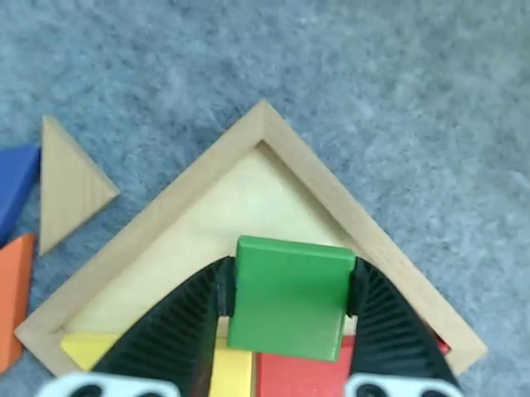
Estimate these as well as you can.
Is the green square at pixel [288, 303] narrow enough for a 6 centimeters grip?
A) Yes
B) No
-> A
If the robot picked up the yellow triangle at pixel [233, 377], would it need to carry it left or right to reach the square wooden tray at pixel [324, 180]?
A) left
B) right
-> B
Starting from the square wooden tray at pixel [324, 180], which way in the image do you go to reach the yellow triangle at pixel [233, 377]: up or down?
A) up
B) down
-> B
In the image, should the green square at pixel [288, 303] move up or down to reach the yellow triangle at pixel [233, 377]?
A) down
B) up
-> A
